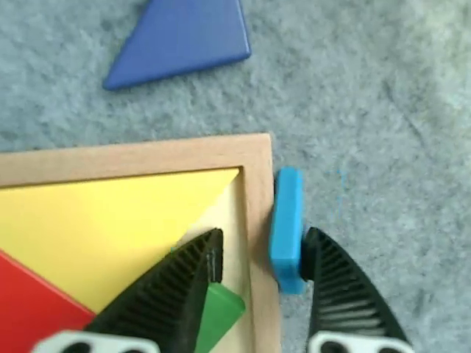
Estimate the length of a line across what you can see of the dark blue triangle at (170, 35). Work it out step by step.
Real size ≈ 3.7 cm
Edges: (123, 47), (242, 19)
Apparent size = √((242 − 123)² + (47 − 19)²) = 122 px
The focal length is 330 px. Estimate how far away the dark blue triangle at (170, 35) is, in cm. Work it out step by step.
Distance = focal length × real size / apparent size = 330 × 3.7 / 122 = 10.0 cm
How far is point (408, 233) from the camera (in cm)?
13.1
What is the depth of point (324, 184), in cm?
12.4
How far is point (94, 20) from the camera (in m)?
0.107
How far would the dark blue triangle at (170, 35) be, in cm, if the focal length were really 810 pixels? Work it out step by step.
Distance = focal length × real size / apparent size = 810 × 3.7 / 122 = 24.6 cm
